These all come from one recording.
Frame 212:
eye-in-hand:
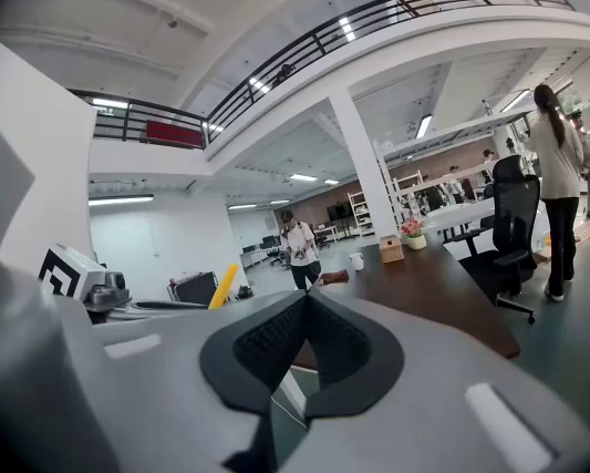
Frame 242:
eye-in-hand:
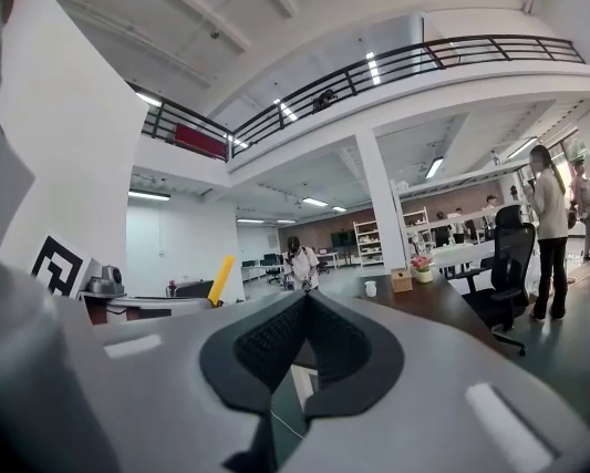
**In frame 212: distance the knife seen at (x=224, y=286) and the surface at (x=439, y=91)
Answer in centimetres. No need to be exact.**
310cm.

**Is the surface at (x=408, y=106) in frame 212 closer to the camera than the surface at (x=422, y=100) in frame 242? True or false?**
False.

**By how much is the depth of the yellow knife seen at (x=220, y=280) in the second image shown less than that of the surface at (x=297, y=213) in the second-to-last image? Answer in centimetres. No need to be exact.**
542cm.

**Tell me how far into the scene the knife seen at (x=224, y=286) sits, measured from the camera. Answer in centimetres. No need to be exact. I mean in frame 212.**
18cm.

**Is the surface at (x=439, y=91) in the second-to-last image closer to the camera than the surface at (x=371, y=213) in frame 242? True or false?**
True.

